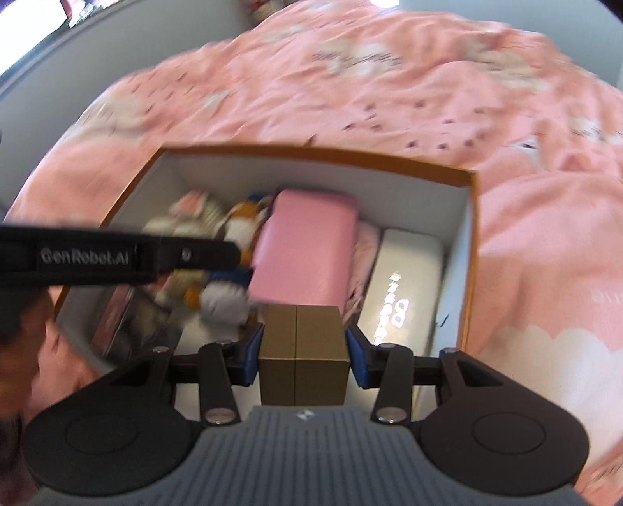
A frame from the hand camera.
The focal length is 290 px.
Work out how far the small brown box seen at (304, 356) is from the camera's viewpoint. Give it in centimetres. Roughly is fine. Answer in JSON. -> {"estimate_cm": 11}
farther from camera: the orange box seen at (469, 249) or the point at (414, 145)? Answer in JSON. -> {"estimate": "point at (414, 145)"}
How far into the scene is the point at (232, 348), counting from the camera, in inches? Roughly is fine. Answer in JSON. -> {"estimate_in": 4}
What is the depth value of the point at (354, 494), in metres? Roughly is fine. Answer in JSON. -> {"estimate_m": 0.03}
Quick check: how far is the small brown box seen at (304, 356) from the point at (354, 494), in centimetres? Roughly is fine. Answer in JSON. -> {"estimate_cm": 7}
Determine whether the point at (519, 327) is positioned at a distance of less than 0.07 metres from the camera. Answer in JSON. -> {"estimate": false}
